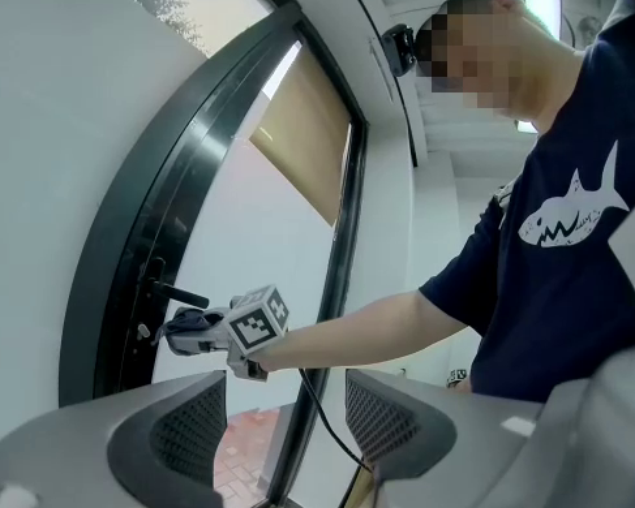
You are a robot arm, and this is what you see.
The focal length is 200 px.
<question>Locate the handle and estimate the distance from the camera (mm).</question>
<answer>181,295, 300 millimetres</answer>
<question>Does the point at 205,266 lie beyond 700 millimetres of the camera? Return a boolean.</question>
<answer>false</answer>
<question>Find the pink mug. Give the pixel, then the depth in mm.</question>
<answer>I'd need a view that shows the pink mug, and this one doesn't.</answer>
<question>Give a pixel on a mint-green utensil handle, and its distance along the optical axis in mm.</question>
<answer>No mint-green utensil handle in view, so I can't say.</answer>
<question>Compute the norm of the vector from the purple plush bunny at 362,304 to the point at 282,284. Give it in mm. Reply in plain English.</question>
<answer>I don't see a purple plush bunny.</answer>
